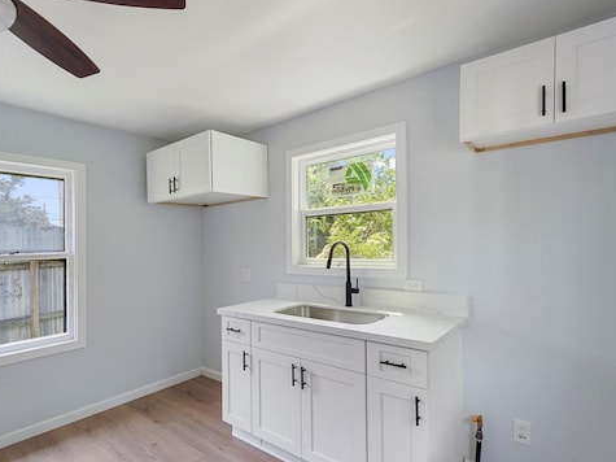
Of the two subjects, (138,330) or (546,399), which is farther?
(138,330)

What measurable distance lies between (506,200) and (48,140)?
322cm

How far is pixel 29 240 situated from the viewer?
2594 millimetres

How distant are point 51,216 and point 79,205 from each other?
222 mm

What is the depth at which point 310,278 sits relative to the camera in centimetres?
285

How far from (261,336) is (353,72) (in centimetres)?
177

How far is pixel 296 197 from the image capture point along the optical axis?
9.82 feet

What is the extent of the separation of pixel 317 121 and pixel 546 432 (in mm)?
2423

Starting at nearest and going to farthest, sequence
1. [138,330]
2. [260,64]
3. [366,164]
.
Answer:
[260,64]
[366,164]
[138,330]

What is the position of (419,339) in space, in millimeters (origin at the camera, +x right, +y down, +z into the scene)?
(515, 504, 1673)

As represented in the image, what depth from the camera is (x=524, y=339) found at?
76.6 inches

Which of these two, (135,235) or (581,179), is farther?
(135,235)

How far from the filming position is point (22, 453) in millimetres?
2269

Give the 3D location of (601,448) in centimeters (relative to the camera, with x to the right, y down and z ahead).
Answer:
(139, 103, 175)

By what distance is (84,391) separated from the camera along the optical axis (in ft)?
9.18

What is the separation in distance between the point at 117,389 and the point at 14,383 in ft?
2.53

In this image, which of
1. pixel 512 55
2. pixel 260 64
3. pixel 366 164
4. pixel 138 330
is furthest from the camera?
pixel 138 330

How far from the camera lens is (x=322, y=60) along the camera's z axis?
2053 millimetres

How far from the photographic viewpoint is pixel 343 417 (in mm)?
1916

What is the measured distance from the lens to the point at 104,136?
2.99m

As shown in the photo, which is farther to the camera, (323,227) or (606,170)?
(323,227)

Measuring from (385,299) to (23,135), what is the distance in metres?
2.87

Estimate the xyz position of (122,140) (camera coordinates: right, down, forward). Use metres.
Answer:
(-1.68, -0.82, 3.12)
